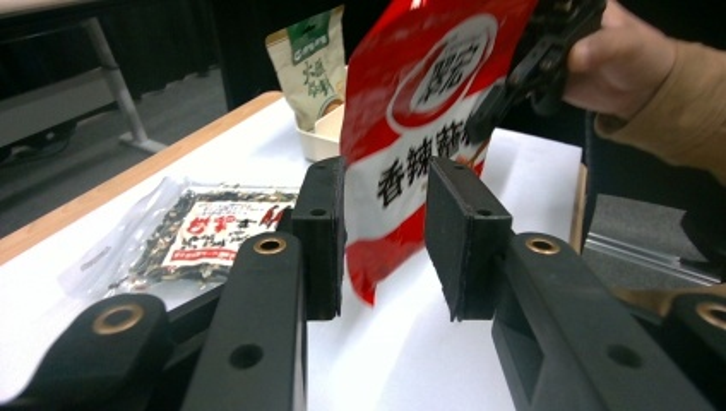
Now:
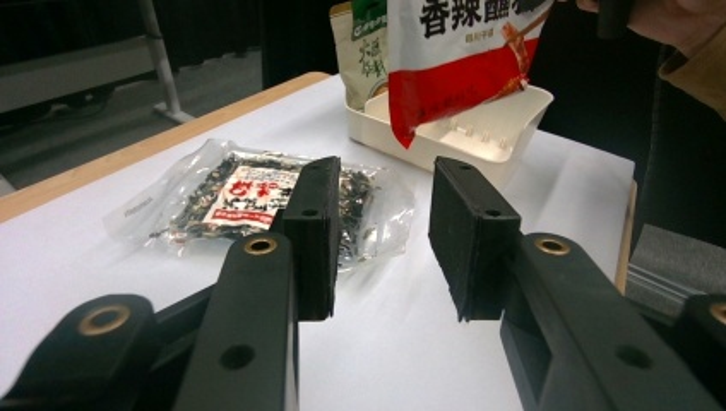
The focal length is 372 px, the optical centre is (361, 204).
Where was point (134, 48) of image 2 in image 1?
[90, 82]
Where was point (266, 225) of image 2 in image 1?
[224, 259]
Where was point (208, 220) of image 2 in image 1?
[167, 262]
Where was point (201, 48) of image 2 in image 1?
[161, 73]
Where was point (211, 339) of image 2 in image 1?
on the gripper
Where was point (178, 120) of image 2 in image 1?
[146, 149]
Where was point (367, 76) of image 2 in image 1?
[314, 96]
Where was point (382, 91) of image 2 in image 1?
[331, 109]
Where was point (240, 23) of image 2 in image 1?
[198, 42]
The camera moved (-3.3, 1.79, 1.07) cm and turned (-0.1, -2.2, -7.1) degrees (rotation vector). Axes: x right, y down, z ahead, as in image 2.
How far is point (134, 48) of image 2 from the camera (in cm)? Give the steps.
Match in image 1: (90, 82)
Lens distortion: small
With the camera's turn undone = (90, 82) rotated by (0.1, 2.2, 7.1) degrees = (128, 54)
Shift in x = 128 - 134 = -6 px, too small to triangulate
Depth by eye ~ 158.0 cm
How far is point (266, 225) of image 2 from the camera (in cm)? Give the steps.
Match in image 1: (224, 259)
Lens distortion: small
With the camera's turn undone = (224, 259) rotated by (0.1, 2.2, 7.1) degrees = (234, 241)
Shift in x = 234 - 266 = -32 px
Pixels from centre = 234 - 361 = -127 px
Depth = (focal length * move right - pixels from centre * move ahead) / shift = (372 * (-3.3) - (-127) * 1.07) / (-32) = (-1227.6 - (-135.89)) / (-32) = -1091.71 / (-32) = 34.1 cm
